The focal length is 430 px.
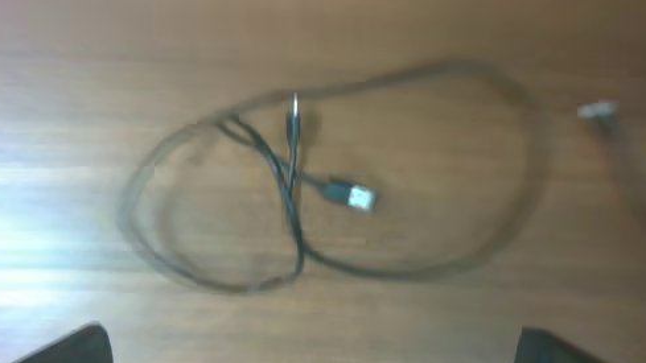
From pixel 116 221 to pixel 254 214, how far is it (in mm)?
83

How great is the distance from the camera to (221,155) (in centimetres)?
26.6

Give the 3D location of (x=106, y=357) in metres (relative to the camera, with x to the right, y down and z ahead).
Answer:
(-0.047, 0.038, 0.091)

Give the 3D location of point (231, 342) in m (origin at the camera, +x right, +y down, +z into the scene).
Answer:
(-0.053, 0.094, 0.246)

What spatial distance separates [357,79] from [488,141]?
9.3cm

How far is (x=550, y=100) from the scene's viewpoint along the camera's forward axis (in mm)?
285

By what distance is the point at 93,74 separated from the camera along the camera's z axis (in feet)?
0.891

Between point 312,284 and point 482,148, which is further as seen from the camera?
point 482,148

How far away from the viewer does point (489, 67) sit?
28.7 cm

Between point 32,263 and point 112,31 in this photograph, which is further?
point 112,31

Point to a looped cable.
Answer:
(299, 206)

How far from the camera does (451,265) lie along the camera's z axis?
261mm

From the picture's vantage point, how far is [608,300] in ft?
0.860

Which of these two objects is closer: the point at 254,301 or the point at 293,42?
the point at 254,301

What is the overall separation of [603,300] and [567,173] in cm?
8.1

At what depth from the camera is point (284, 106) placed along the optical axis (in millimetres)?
274

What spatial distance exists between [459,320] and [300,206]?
11.7cm

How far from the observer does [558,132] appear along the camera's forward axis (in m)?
0.281
